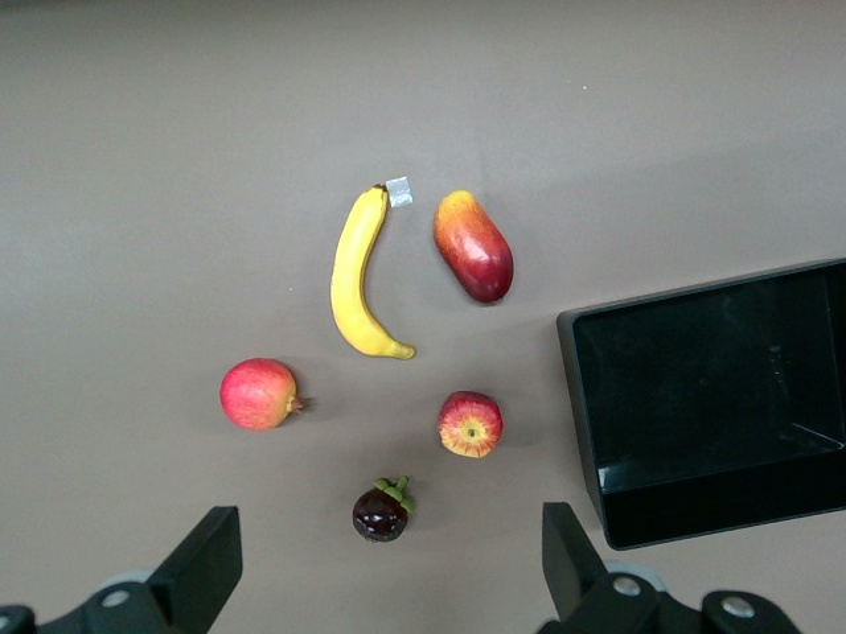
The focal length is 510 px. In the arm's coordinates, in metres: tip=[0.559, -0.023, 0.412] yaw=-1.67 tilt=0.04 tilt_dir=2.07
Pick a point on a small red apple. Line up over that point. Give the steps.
Small red apple: pixel (471, 419)
Where the gripper would land: (431, 336)
Gap right in the image ≈ 0.041 m
Gap up in the image ≈ -0.077 m
Image right, in the arm's axes = (cos(yaw), sin(yaw)) = (cos(-1.67), sin(-1.67)) = (-0.099, -0.995)
Image up, in the arm's axes = (-sin(yaw), cos(yaw)) = (0.995, -0.099)
Move = gap right × image right + gap up × image up = 0.041 × (-0.099, -0.995) + (-0.077) × (0.995, -0.099) = (-0.081, -0.033) m
Target = tip + move = (0.559, -0.023) + (-0.081, -0.033) = (0.478, -0.056) m
Distance to move = √((-0.081)² + (-0.033)²) = 0.087 m
Lined up before the move (within 0.02 m)? 0.087 ≥ 0.02, so no
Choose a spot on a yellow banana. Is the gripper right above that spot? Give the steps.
Yellow banana: pixel (360, 329)
Where the gripper would land: (431, 336)
Gap right in the image ≈ -0.076 m
Gap up in the image ≈ 0.013 m
Image right, in the arm's axes = (cos(yaw), sin(yaw)) = (cos(-1.67), sin(-1.67)) = (-0.099, -0.995)
Image up, in the arm's axes = (-sin(yaw), cos(yaw)) = (0.995, -0.099)
Move = gap right × image right + gap up × image up = -0.076 × (-0.099, -0.995) + 0.013 × (0.995, -0.099) = (0.020, 0.074) m
Target = tip + move = (0.559, -0.023) + (0.020, 0.074) = (0.579, 0.051) m
Distance to move = √(0.020² + 0.074²) = 0.077 m
Lined up (within 0.02 m)? 0.077 ≥ 0.02, so no
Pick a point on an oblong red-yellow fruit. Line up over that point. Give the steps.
Oblong red-yellow fruit: pixel (471, 243)
Where the gripper would land: (431, 336)
Gap right in the image ≈ 0.042 m
Gap up in the image ≈ 0.101 m
Image right, in the arm's axes = (cos(yaw), sin(yaw)) = (cos(-1.67), sin(-1.67)) = (-0.099, -0.995)
Image up, in the arm's axes = (-sin(yaw), cos(yaw)) = (0.995, -0.099)
Move = gap right × image right + gap up × image up = 0.042 × (-0.099, -0.995) + 0.101 × (0.995, -0.099) = (0.096, -0.052) m
Target = tip + move = (0.559, -0.023) + (0.096, -0.052) = (0.655, -0.075) m
Distance to move = √(0.096² + (-0.052)²) = 0.109 m
Lined up before the move (within 0.02 m)? 0.109 ≥ 0.02, so no
